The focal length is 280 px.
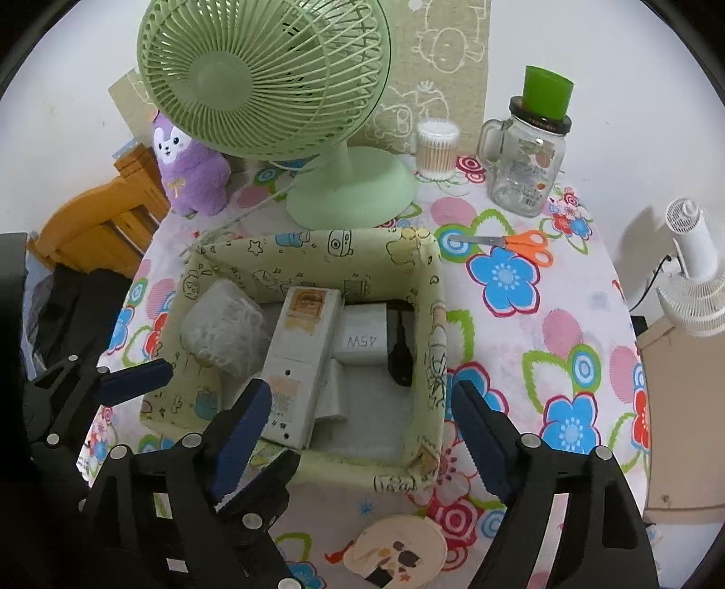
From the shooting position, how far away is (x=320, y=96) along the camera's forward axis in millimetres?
140

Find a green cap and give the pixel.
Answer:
(548, 94)

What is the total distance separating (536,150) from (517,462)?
0.29 metres

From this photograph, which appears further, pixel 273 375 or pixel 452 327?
pixel 452 327

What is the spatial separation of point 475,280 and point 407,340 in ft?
0.32

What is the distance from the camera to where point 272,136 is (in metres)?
0.18

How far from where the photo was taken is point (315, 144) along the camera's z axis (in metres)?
0.21

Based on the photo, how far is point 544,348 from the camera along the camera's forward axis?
22.3 cm

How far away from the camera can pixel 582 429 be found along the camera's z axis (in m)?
0.18

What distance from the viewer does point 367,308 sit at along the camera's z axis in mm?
227

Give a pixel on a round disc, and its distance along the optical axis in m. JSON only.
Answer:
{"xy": [394, 548], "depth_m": 0.158}

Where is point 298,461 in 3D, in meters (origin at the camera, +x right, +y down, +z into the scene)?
(-0.029, 0.071, 0.114)

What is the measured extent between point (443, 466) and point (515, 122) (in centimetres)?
33.9

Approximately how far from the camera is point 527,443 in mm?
67

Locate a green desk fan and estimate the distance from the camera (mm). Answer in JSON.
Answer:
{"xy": [272, 77], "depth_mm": 122}

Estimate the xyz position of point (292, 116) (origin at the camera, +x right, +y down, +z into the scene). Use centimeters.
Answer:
(-4.7, -13.5, 15.6)

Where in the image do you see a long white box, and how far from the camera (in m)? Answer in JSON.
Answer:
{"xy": [299, 358], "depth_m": 0.194}

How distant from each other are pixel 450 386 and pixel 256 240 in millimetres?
196

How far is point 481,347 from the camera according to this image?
0.23m

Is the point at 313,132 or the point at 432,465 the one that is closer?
the point at 432,465

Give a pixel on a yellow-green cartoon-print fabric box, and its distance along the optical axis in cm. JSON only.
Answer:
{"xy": [317, 245], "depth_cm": 19.0}

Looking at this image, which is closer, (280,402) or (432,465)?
(432,465)
